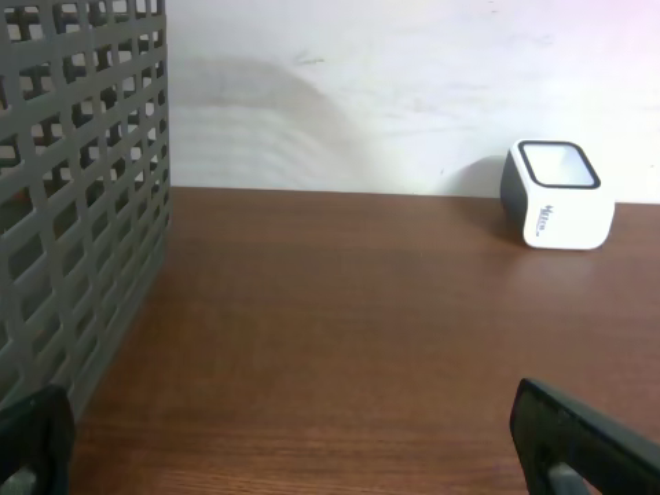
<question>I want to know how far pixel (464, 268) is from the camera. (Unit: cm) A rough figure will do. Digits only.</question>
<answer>47</answer>
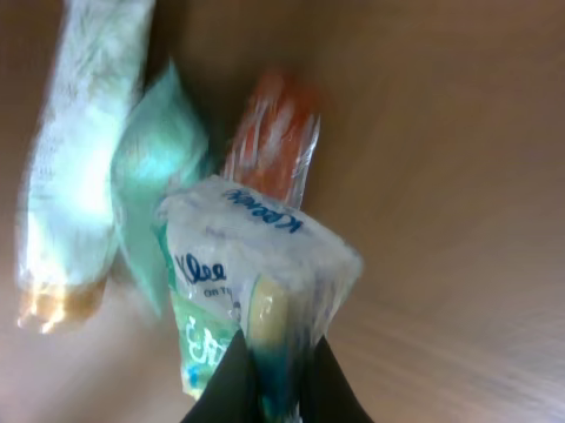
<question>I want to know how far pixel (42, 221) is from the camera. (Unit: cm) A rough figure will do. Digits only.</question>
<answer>23</answer>
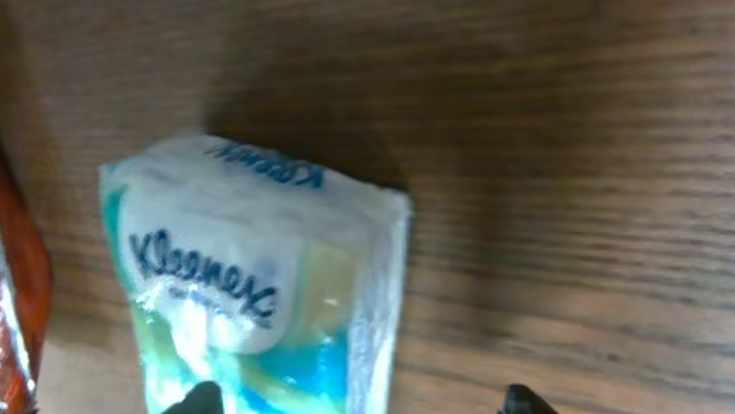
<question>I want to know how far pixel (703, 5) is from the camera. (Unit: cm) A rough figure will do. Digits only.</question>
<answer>7</answer>
